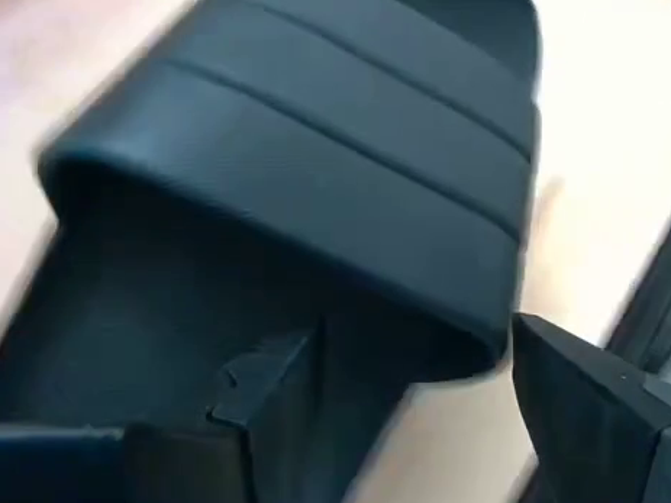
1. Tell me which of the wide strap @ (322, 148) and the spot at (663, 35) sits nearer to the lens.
the wide strap @ (322, 148)
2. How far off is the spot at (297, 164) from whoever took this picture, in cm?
10 centimetres
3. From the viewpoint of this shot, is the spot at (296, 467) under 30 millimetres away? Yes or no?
no
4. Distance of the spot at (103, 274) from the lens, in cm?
13 centimetres
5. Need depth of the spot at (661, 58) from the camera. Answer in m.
0.20 metres
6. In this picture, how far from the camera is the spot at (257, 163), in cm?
10 centimetres
